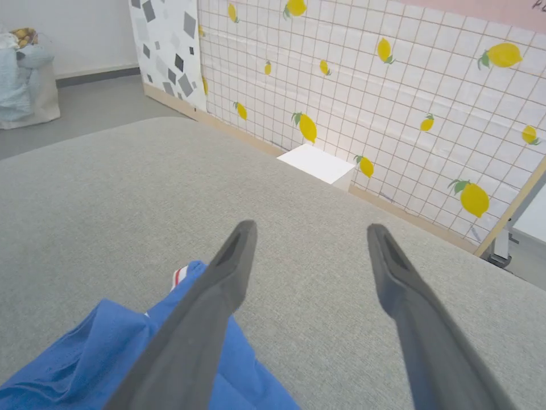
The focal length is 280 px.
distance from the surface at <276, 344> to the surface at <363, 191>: 28.6 inches
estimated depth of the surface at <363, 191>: 34.3 inches
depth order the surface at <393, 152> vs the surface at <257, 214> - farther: the surface at <393, 152>
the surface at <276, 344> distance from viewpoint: 8.7 inches
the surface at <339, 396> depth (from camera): 7.7 inches
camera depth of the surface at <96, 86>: 63.2 inches
